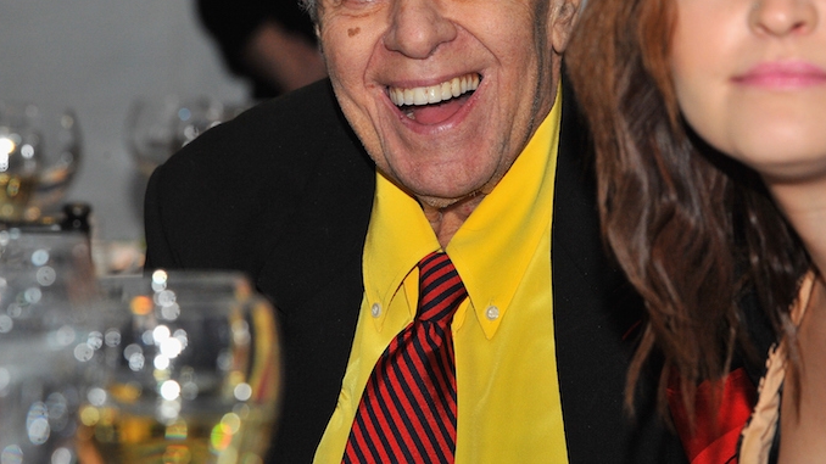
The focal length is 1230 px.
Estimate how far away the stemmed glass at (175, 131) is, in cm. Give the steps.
Edge pixels: (143, 175), (242, 107)
True span ≈ 27.3 cm
Span in the image = √((242 − 143)² + (175 − 107)²) = 120 px
Depth = focal length × true span ÷ span in the image = 1230 × 27.3 ÷ 120 = 279.8 cm
